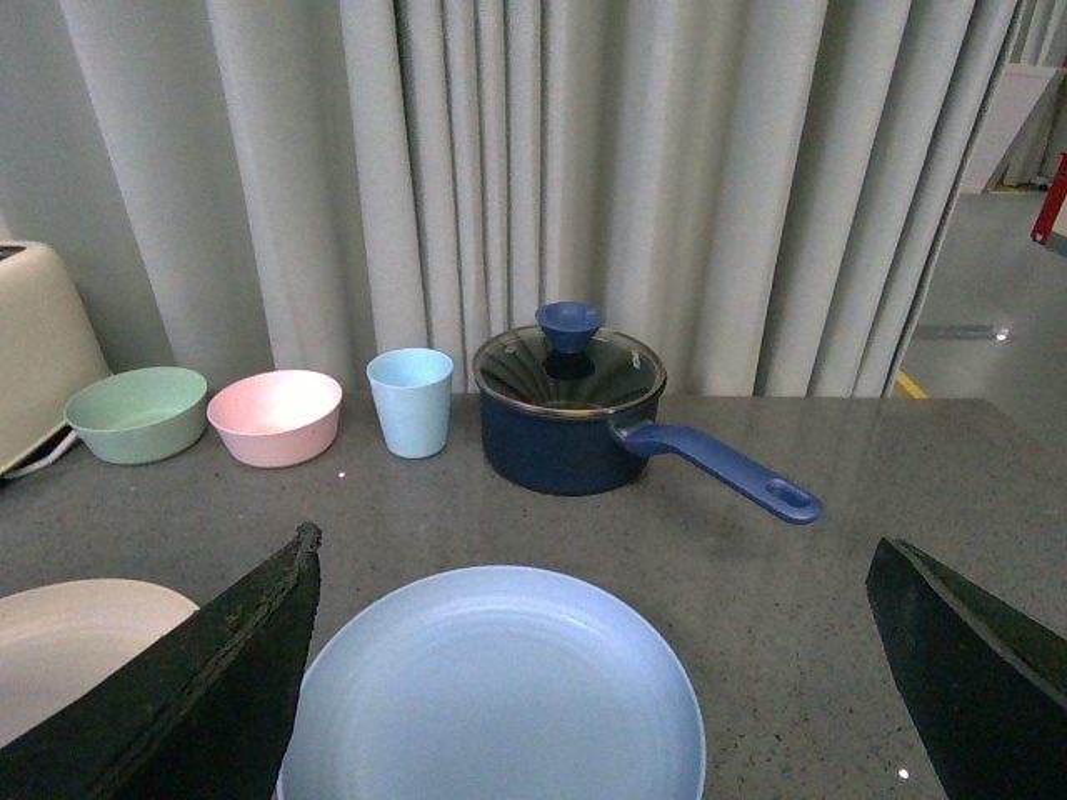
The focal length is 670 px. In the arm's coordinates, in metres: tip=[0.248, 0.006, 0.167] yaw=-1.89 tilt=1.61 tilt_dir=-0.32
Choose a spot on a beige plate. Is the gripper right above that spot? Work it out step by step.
Beige plate: at (75, 640)
Spot straight below the gripper: below the image
Gap right in the image ~ -0.302 m
Gap up in the image ~ 0.219 m
Image right, in the arm's axes = (cos(yaw), sin(yaw)) = (cos(-1.89), sin(-1.89)) = (-0.314, -0.949)
Image up, in the arm's axes = (-sin(yaw), cos(yaw)) = (0.949, -0.314)
Move = gap right * image right + gap up * image up = -0.302 * (-0.314, -0.949) + 0.219 * (0.949, -0.314) = (0.303, 0.218) m
Goal = tip + move = (0.248, 0.006) + (0.303, 0.218) = (0.551, 0.224) m
Length of the move = sqrt(0.303**2 + 0.218**2) = 0.373 m
Lined up (within 0.02 m)? 0.373 >= 0.02, so no
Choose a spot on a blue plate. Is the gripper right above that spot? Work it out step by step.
Blue plate: at (492, 690)
Spot straight below the gripper: below the image
Gap right in the image ~ -0.039 m
Gap up in the image ~ 0.195 m
Image right, in the arm's axes = (cos(yaw), sin(yaw)) = (cos(-1.89), sin(-1.89)) = (-0.314, -0.949)
Image up, in the arm's axes = (-sin(yaw), cos(yaw)) = (0.949, -0.314)
Move = gap right * image right + gap up * image up = -0.039 * (-0.314, -0.949) + 0.195 * (0.949, -0.314) = (0.197, -0.024) m
Goal = tip + move = (0.248, 0.006) + (0.197, -0.024) = (0.445, -0.018) m
Length of the move = sqrt(0.197**2 + (-0.024)**2) = 0.198 m
Lined up (within 0.02 m)? 0.198 >= 0.02, so no
